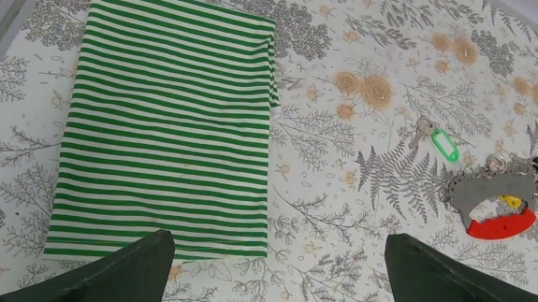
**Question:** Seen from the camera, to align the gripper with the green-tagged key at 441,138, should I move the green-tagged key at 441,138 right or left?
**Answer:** Left.

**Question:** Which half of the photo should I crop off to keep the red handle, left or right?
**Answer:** Left.

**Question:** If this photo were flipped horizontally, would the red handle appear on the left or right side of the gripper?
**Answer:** Left.

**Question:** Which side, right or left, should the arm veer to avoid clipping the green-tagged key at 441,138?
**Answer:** Left.

